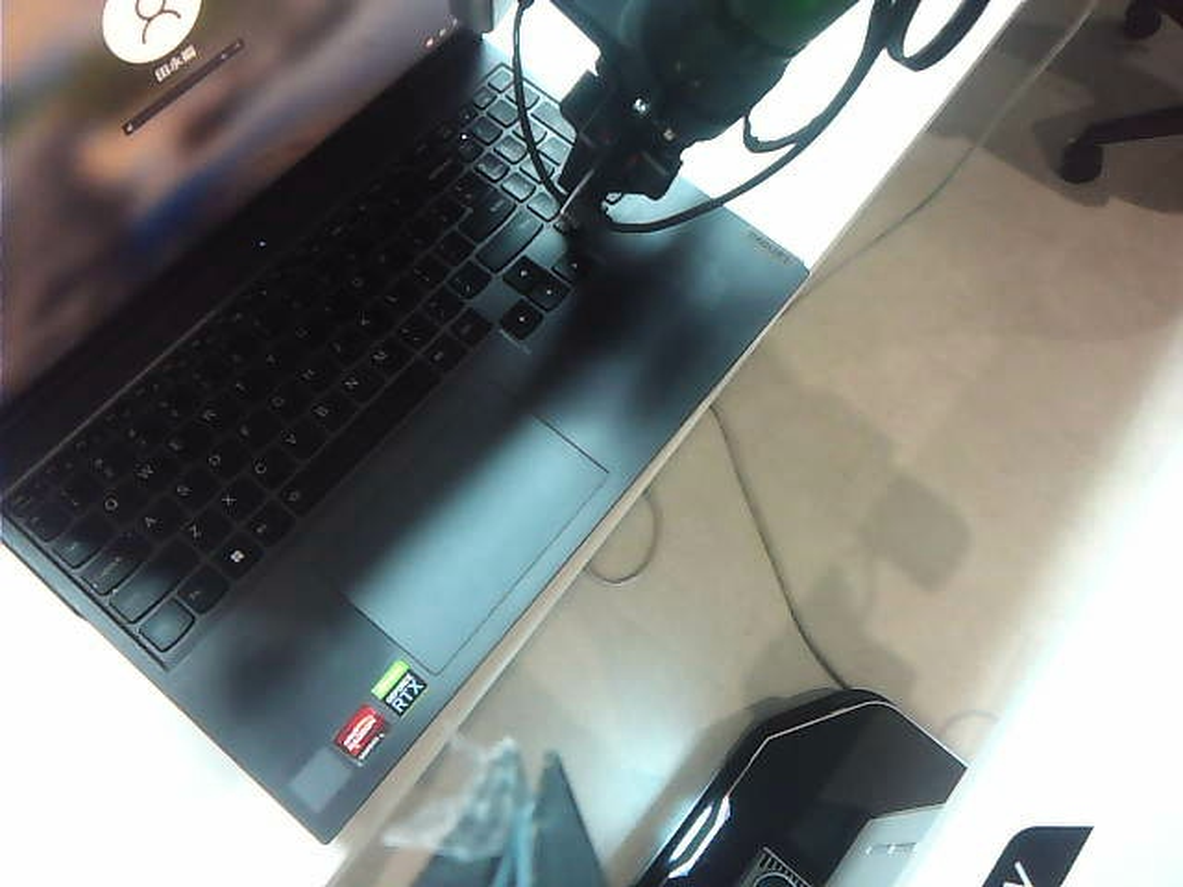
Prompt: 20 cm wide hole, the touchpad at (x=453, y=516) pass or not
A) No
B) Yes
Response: B

